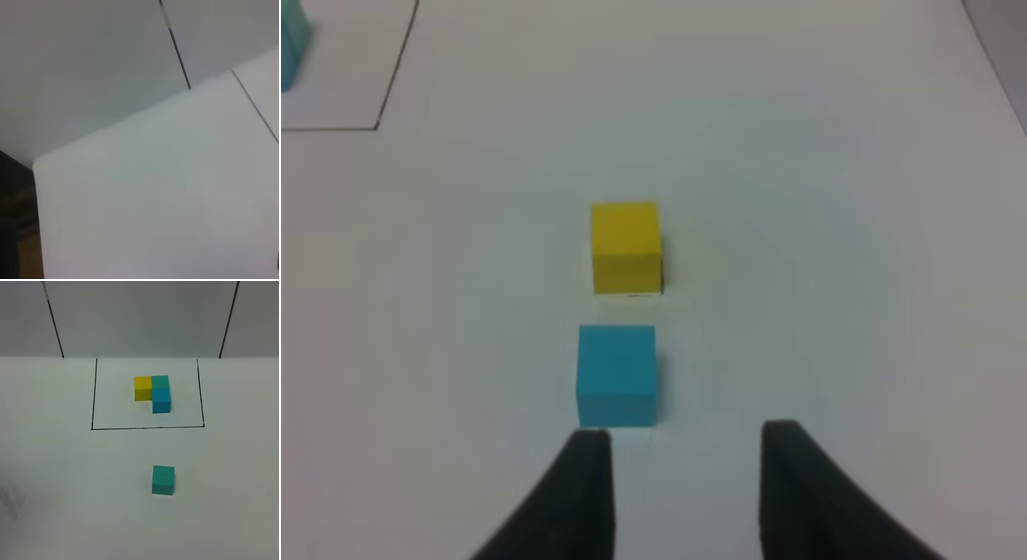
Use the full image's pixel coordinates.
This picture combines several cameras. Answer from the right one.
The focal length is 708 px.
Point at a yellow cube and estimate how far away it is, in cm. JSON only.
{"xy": [627, 245], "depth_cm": 40.8}
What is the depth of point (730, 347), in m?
0.413
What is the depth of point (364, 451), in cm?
36.5
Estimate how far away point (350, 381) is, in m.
0.388
